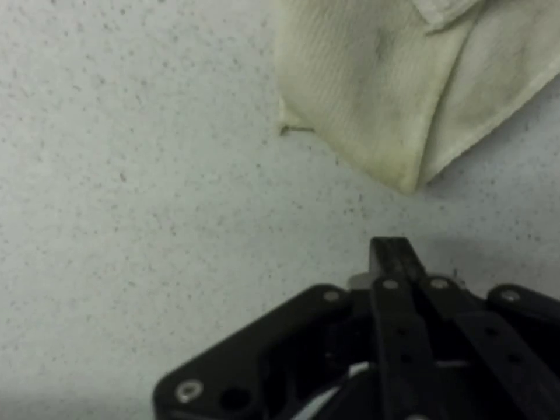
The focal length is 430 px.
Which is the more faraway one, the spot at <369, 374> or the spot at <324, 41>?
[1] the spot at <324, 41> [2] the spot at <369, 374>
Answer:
1
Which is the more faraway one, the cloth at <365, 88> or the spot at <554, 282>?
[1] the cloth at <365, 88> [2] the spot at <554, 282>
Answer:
2
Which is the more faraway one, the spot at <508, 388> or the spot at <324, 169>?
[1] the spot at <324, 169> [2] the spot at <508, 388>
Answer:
1
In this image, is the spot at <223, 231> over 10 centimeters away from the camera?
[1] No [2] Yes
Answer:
2
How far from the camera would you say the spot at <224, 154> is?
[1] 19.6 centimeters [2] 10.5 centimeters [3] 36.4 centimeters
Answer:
1
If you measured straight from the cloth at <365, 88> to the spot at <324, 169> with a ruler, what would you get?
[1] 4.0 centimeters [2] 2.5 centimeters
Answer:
1
